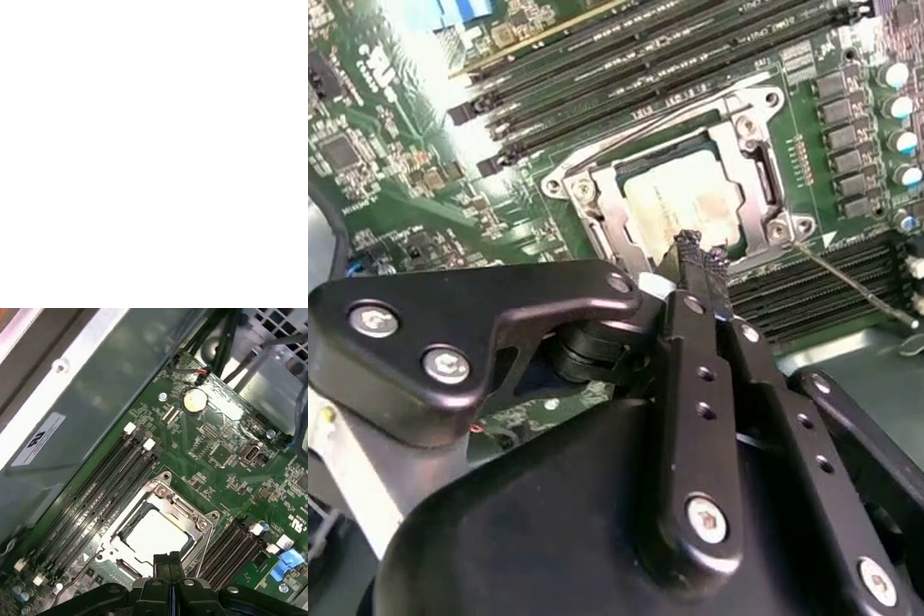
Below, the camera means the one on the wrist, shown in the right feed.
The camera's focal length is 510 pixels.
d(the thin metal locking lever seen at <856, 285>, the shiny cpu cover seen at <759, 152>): 8 cm
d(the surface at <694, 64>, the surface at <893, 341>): 15 cm
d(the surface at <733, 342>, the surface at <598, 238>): 11 cm
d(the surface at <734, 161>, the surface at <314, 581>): 27 cm
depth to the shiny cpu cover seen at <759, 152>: 20 cm
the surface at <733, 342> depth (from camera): 12 cm
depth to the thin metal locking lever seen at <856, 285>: 23 cm
